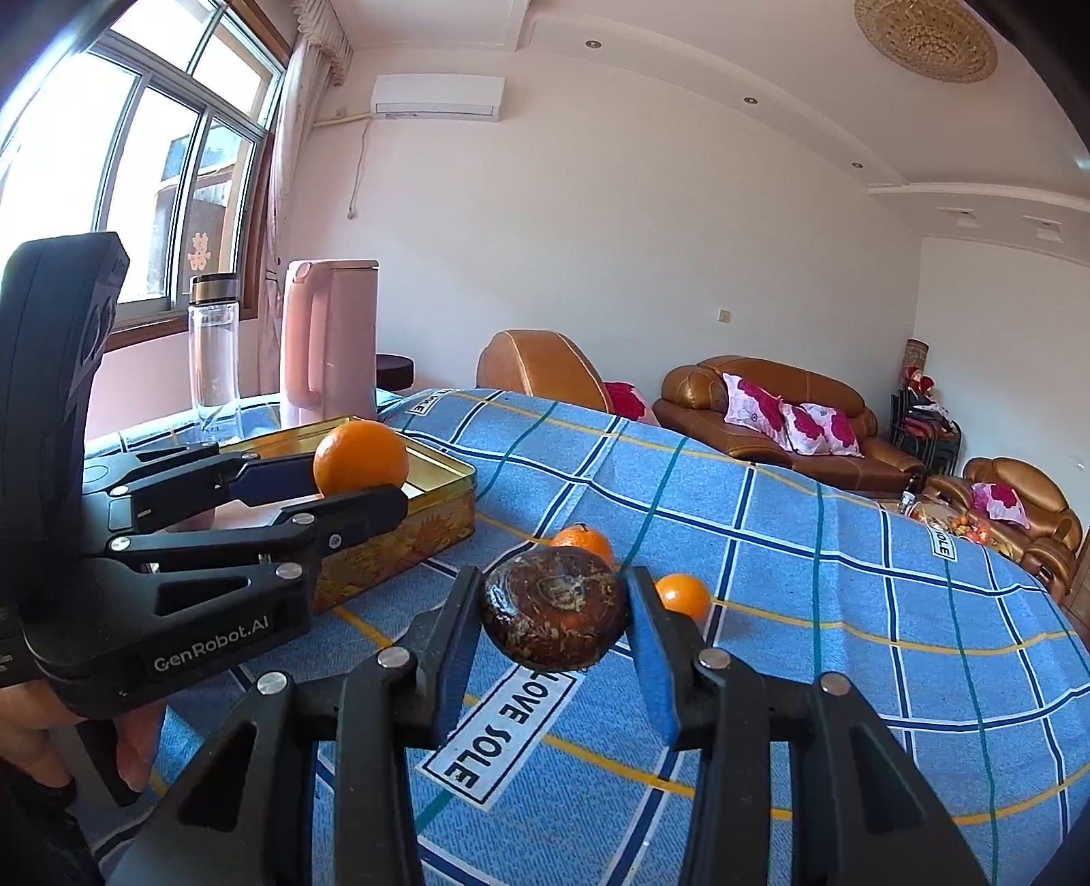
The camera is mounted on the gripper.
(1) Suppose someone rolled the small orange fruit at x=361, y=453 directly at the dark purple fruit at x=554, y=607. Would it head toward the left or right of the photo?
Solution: Right
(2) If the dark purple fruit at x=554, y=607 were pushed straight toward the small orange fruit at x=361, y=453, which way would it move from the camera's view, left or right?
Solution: Left
